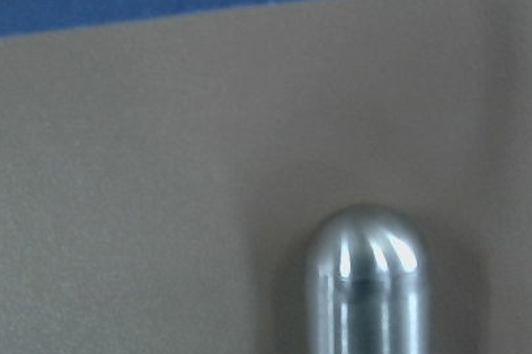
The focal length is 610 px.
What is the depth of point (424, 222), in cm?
13.0
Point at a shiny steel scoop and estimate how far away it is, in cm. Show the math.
Position in the image: (365, 272)
Edge pixels: (310, 341), (426, 341)
Size in the image = 426 - 310 = 116 px
True size ≈ 2.4 cm
Depth = focal length · true size / size in the image = 610 · 2.4 / 116 = 12.6 cm
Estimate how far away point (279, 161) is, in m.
0.13
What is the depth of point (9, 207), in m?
0.13
